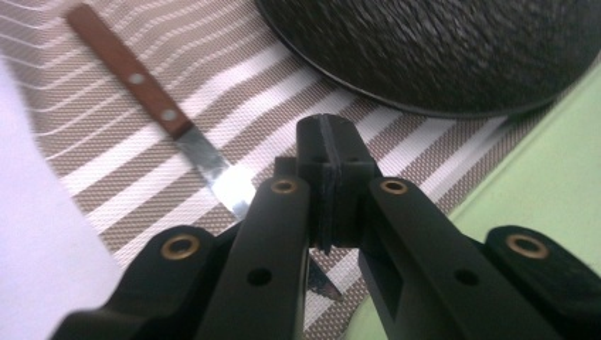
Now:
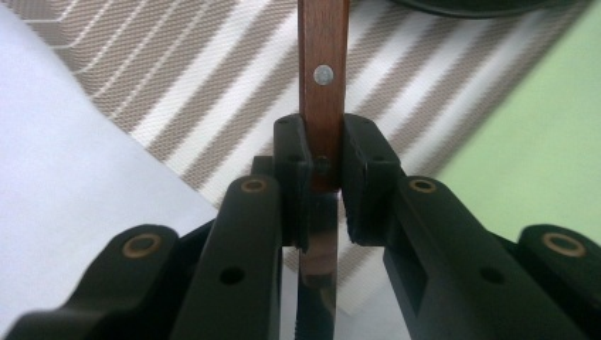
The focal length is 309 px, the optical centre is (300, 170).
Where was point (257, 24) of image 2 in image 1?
[227, 97]
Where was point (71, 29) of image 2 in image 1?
[49, 76]
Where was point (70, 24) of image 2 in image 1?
[50, 72]
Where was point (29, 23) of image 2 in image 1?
[4, 59]
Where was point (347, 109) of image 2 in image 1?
hidden
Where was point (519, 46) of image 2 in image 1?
[480, 153]
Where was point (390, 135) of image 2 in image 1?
hidden
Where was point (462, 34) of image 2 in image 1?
[426, 134]
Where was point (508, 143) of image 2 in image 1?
hidden
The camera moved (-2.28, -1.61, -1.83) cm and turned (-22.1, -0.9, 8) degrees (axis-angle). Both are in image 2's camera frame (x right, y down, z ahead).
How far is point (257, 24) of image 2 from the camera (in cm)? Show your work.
In image 1: (227, 97)
Lens distortion: small
With the camera's turn undone = (227, 97) rotated by (22.1, 0.9, -8) degrees = (199, -35)
Shift in y = -35 - 24 = -59 px
Pixels from centre = -35 - 170 = -205 px
Depth = (focal length * move down - pixels from centre * move ahead) / shift = (309 * (-1.61) - (-205) * (-1.83)) / (-59) = (-497.49 - 375.15) / (-59) = -872.64 / (-59) = 14.8 cm
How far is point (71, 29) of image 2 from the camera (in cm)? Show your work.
In image 1: (49, 76)
Lens distortion: small
With the camera's turn undone = (49, 76) rotated by (22.1, 0.9, -8) degrees = (-13, -30)
Shift in x = -13 - 71 = -84 px
Pixels from centre = -13 - 300 = -313 px
Depth = (focal length * move right - pixels from centre * move ahead) / shift = (309 * (-2.28) - (-313) * (-1.83)) / (-84) = (-704.52 - 572.79) / (-84) = -1277.31 / (-84) = 15.2 cm
